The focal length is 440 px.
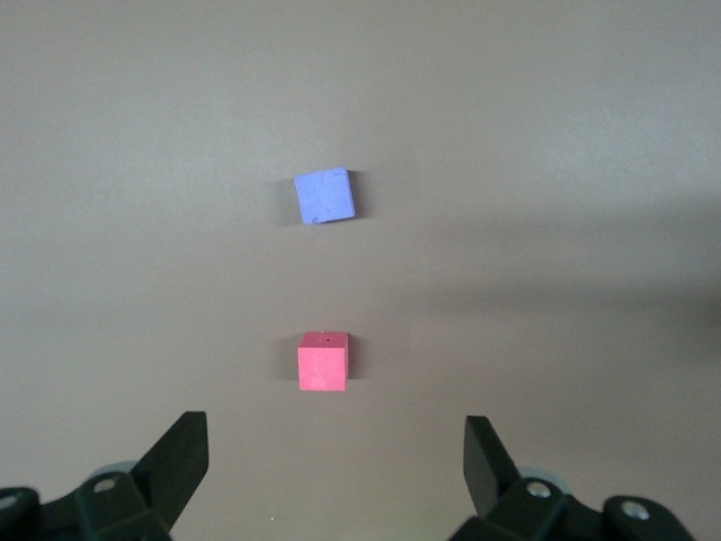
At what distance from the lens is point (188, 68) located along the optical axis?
1.808 ft

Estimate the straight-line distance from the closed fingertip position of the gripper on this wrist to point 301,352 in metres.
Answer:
0.40

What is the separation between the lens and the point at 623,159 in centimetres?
56.1

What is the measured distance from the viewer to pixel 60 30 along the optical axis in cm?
54.6

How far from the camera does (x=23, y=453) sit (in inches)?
25.86

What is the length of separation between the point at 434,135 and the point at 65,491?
2.496 feet

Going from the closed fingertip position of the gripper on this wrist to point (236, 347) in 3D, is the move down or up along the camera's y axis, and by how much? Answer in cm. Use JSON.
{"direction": "down", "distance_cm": 4.1}

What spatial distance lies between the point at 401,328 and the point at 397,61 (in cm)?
34.8

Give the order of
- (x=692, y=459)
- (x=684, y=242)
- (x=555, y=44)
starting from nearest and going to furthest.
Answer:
(x=555, y=44), (x=684, y=242), (x=692, y=459)

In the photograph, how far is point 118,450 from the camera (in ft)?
2.15

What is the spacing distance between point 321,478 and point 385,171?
1.506 feet

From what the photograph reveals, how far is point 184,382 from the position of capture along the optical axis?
63.1 centimetres

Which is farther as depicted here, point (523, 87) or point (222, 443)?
point (222, 443)

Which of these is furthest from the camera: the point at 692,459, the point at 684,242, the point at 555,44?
the point at 692,459

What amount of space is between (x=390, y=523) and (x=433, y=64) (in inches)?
25.97

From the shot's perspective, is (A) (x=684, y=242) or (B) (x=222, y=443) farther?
(B) (x=222, y=443)

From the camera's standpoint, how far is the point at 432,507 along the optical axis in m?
0.66

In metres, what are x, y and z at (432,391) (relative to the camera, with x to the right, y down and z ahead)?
(0.097, 0.167, 0.626)

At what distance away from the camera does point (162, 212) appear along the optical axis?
1.922ft

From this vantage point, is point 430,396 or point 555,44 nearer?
point 555,44

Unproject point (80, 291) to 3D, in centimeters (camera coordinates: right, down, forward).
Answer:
(-39.8, 2.2, 60.8)

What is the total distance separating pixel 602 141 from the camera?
557 millimetres

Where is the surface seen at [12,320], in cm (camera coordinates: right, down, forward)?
(-50.1, 6.5, 61.7)

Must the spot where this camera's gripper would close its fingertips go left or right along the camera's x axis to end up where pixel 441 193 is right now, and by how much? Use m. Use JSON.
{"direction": "right", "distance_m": 0.111}

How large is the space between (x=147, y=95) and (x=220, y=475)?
54.8 cm

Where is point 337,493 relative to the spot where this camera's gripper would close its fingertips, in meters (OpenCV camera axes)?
(-0.030, 0.269, 0.496)

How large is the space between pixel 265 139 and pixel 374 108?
0.15m
